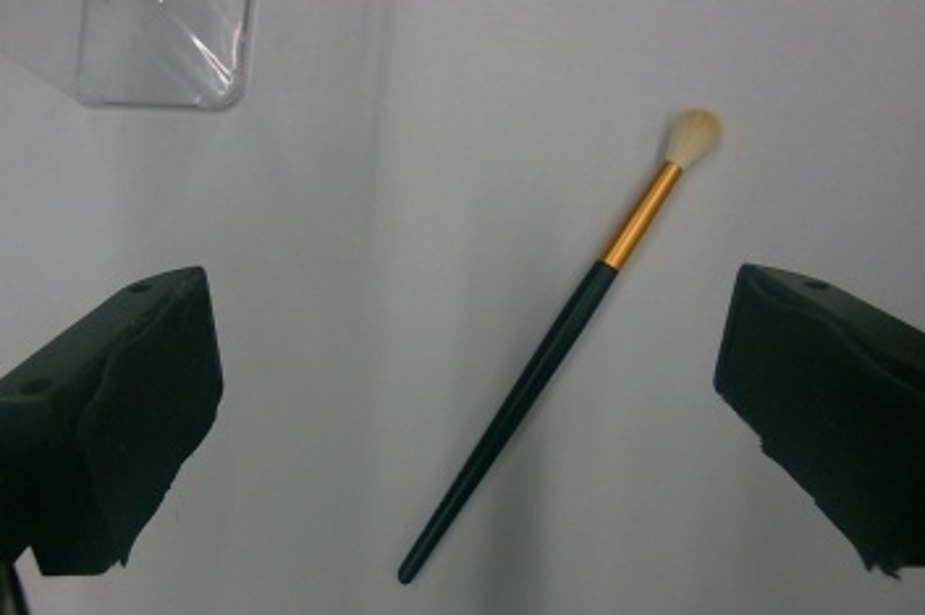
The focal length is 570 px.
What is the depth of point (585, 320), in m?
0.17
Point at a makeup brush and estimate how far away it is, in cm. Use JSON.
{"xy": [693, 134], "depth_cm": 17.1}
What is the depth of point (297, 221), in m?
0.18
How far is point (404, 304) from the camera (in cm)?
17.8
